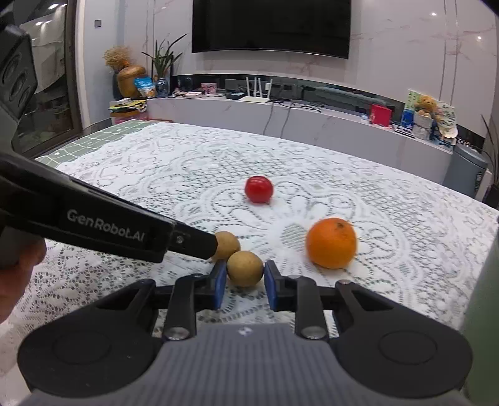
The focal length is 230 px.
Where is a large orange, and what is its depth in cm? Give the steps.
Location: (331, 243)
Edge pixels: (331, 217), (331, 269)
Apparent size = 269 − 217 = 52 px
True size ≈ 4.2 cm
Distance = focal length × true size / apparent size = 230 × 4.2 / 52 = 18.6 cm
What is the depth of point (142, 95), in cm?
183.9
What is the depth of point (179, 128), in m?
0.53
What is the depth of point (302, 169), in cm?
34.6
